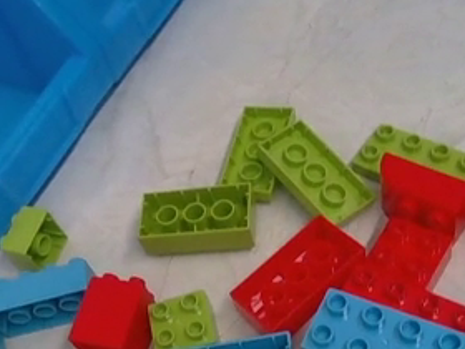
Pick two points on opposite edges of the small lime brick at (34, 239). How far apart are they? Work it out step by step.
Physical span ≈ 3.6 cm
Endpoints: (15, 261), (54, 218)
Span in the image = √((54 − 15)² + (261 − 218)²) = 58 px
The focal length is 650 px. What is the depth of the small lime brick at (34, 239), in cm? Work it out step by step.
Depth = focal length × physical span ÷ span in the image = 650 × 3.6 ÷ 58 = 40.3 cm
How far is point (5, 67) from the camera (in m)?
0.482
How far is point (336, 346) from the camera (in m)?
0.278
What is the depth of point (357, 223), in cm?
35.4
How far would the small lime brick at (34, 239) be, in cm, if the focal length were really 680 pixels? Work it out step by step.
Depth = focal length × physical span ÷ span in the image = 680 × 3.6 ÷ 58 = 42.2 cm
